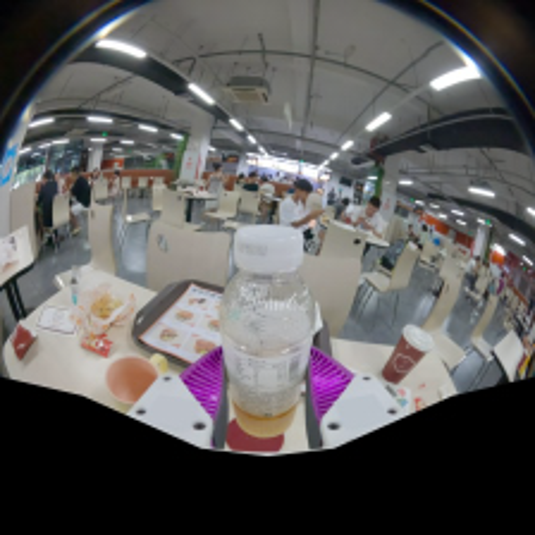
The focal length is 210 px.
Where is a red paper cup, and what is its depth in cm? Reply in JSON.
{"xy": [414, 342], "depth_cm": 32.6}
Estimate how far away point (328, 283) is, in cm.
75.1
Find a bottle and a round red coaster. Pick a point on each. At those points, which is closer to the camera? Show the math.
Bottle: at (268, 314), depth: about 9.3 cm
Round red coaster: at (237, 438), depth: about 22.7 cm
Comparison: 9.3 < 22.7
Closer to the camera: bottle
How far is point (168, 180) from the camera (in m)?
6.29
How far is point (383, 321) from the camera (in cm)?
221.2
